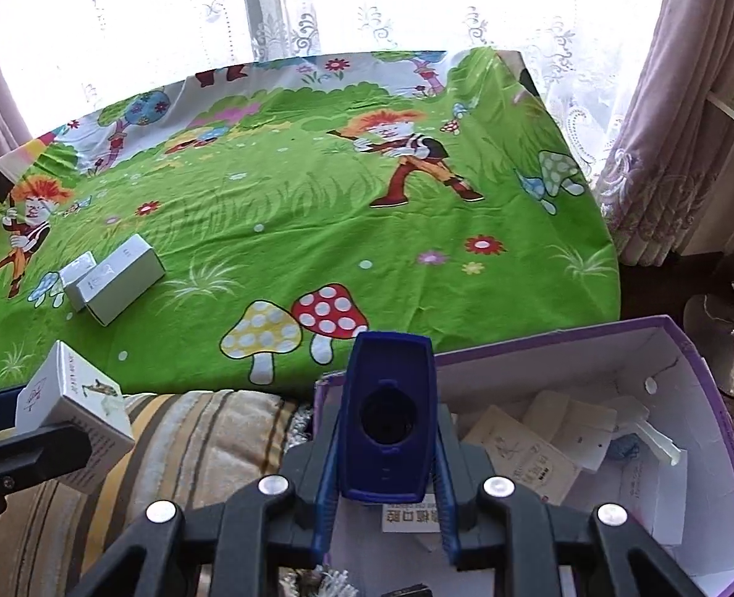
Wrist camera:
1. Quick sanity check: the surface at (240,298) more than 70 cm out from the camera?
No.
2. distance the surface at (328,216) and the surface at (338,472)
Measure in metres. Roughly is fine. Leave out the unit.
0.30
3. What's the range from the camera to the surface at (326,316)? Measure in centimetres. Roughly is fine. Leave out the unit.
29
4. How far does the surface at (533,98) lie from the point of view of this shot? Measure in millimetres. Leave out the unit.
364
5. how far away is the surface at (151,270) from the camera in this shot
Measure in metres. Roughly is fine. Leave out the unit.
0.32
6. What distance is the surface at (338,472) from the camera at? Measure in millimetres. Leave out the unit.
96
